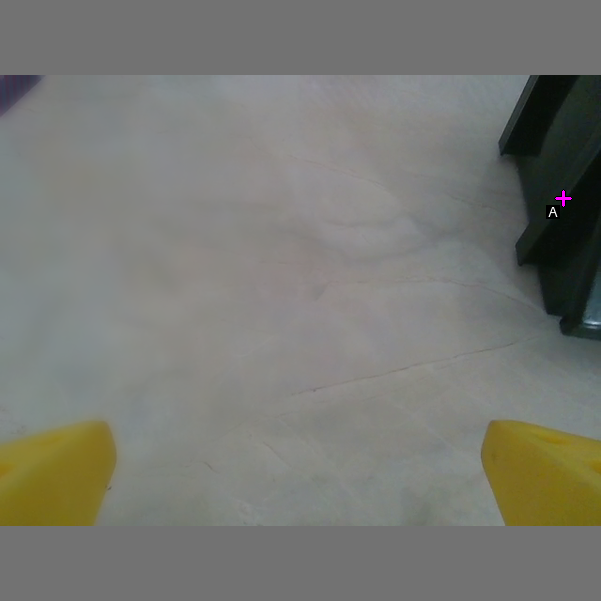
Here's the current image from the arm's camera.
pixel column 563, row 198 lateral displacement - right 4 inches
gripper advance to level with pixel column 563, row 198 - 3 inches
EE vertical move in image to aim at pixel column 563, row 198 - up
